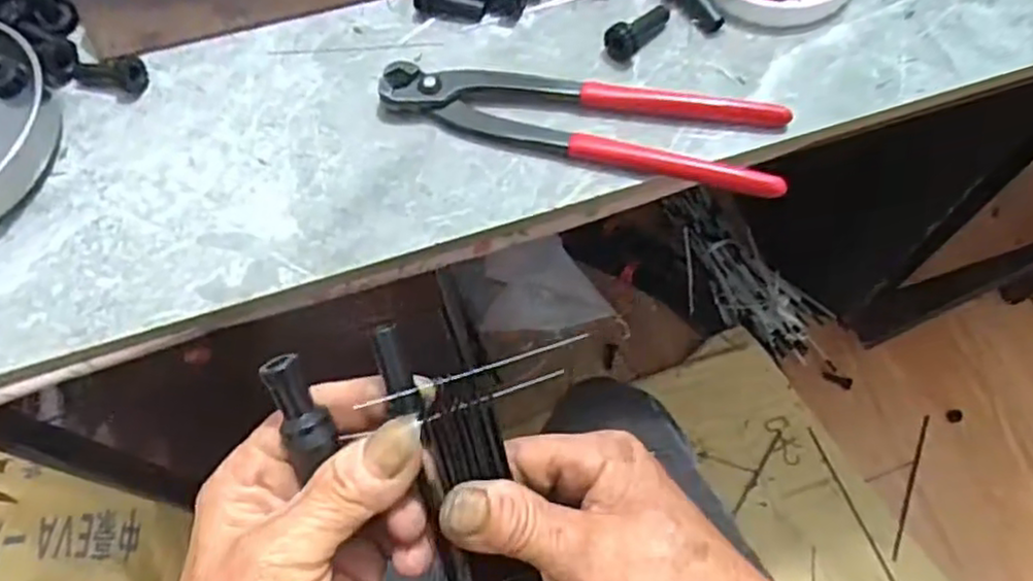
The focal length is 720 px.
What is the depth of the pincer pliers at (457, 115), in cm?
35.5
